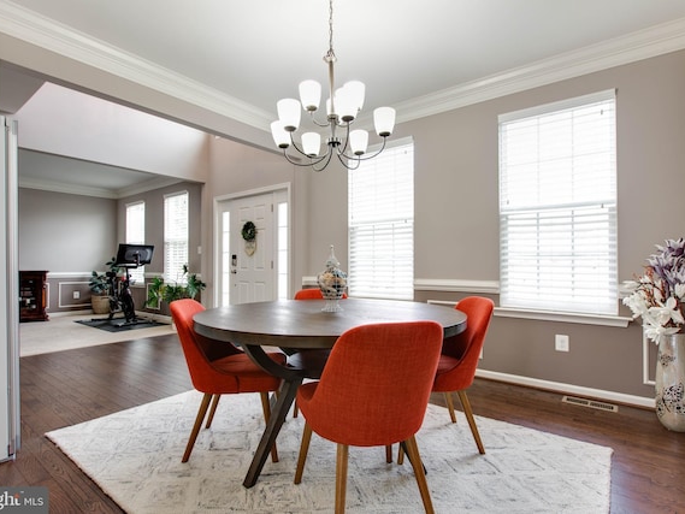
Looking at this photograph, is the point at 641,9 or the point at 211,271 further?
the point at 211,271

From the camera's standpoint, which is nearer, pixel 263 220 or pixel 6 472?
pixel 6 472

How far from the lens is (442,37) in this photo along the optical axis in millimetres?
2588

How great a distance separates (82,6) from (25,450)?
2.67 m

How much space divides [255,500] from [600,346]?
8.45 ft

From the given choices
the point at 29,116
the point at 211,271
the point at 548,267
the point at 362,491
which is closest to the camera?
the point at 362,491

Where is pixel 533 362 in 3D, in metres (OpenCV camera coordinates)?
(1.58, 0.87, 2.95)

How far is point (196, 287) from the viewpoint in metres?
5.69

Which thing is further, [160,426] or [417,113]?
[417,113]

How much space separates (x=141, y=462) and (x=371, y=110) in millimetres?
3505

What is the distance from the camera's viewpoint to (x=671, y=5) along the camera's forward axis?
2.24 m

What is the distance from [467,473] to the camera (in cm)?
177

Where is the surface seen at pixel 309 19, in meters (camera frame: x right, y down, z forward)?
(-0.21, -1.57, 2.40)

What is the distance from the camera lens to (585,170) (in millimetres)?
2773

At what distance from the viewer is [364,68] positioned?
3.00 m

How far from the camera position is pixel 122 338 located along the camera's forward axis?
5.12m

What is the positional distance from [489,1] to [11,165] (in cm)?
290

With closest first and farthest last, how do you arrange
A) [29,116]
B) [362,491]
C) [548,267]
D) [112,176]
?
1. [362,491]
2. [548,267]
3. [29,116]
4. [112,176]

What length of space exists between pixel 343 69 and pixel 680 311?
2.98 metres

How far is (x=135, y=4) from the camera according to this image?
230cm

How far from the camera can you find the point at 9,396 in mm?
1956

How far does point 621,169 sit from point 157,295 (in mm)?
6495

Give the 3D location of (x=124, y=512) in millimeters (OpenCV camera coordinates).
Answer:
(-908, 1065, 1536)
